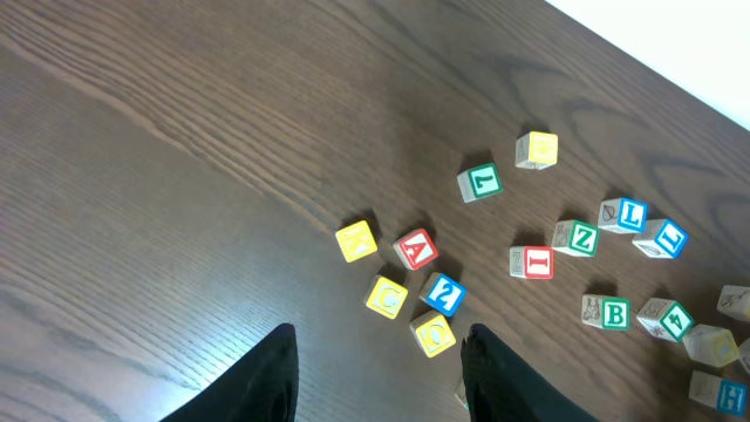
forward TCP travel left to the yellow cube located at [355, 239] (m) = 0.230
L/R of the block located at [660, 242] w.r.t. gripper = right
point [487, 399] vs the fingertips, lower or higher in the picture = lower
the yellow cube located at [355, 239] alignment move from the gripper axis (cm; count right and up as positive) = (-2.0, -10.4)
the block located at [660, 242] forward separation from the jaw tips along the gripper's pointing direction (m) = 0.263
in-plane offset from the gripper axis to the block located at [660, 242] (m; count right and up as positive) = (0.290, -0.126)
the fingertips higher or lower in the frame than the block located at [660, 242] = lower
